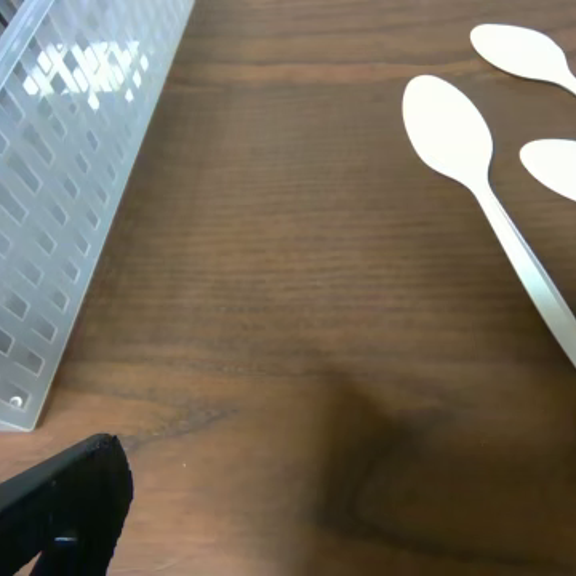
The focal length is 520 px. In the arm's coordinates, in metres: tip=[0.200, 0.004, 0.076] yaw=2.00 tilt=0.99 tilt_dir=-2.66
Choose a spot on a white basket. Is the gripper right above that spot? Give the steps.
White basket: pixel (10, 85)
Spot straight below the gripper: (381, 535)
Error right in the picture ≈ -0.123 m
Error up in the picture ≈ 0.130 m
Picture right, in the arm's axes = (cos(yaw), sin(yaw)) = (cos(2.00), sin(2.00)) = (-0.416, 0.909)
Picture up, in the arm's axes = (-sin(yaw), cos(yaw)) = (-0.909, -0.416)
Move = error right · picture right + error up · picture up = -0.123 · (-0.416, 0.909) + 0.130 · (-0.909, -0.416) = (-0.067, -0.166) m
Goal = tip + move = (0.200, 0.004) + (-0.067, -0.166) = (0.133, -0.162) m
Length of the move = √((-0.067)² + (-0.166)²) = 0.179 m
Lined up (within 0.02 m)? 0.179 ≥ 0.02, so no
